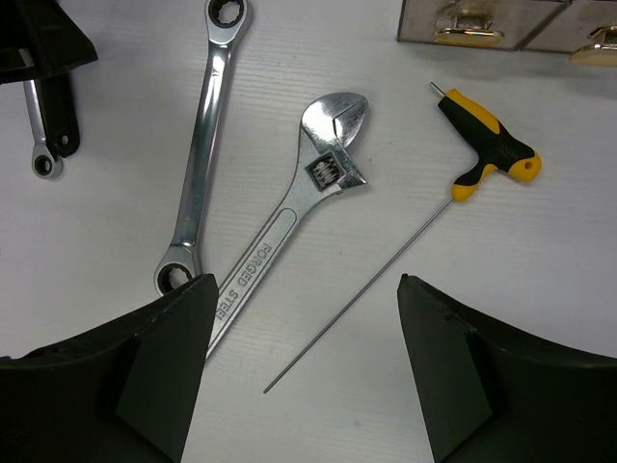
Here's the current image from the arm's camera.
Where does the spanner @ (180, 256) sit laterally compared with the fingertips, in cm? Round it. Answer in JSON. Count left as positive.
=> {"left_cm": 9}
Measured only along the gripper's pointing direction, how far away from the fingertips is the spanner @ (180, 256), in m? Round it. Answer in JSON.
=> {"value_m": 0.09}
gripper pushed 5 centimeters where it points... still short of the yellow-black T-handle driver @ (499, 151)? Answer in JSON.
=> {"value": true}
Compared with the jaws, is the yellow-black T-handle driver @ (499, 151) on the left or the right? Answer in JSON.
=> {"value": "right"}
